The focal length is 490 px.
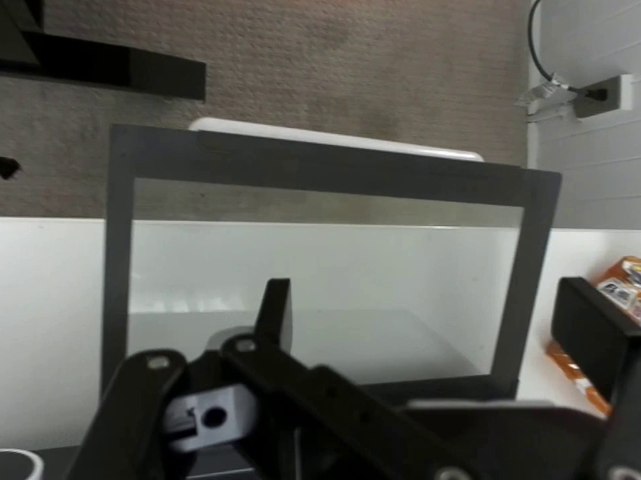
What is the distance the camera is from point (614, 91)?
109.5cm

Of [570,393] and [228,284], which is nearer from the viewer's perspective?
[228,284]

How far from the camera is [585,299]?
139mm

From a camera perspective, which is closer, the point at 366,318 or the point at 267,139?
the point at 267,139

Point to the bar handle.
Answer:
(335, 137)

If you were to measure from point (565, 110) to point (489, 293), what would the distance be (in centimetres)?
106.2

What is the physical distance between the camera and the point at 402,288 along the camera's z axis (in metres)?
0.358

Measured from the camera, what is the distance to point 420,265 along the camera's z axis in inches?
14.19

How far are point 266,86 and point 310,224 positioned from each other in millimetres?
845

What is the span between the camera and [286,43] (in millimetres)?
1110

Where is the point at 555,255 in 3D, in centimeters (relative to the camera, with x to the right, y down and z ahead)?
(19.7, 1.3, 40.6)

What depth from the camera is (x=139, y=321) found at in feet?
0.963

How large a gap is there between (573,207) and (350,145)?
1145mm

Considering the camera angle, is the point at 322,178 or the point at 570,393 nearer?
the point at 322,178

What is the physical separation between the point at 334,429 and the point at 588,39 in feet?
4.531

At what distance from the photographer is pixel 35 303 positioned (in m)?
0.278

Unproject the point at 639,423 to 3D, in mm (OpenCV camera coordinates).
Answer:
(53, 31, 81)

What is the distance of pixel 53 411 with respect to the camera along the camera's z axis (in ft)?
0.932
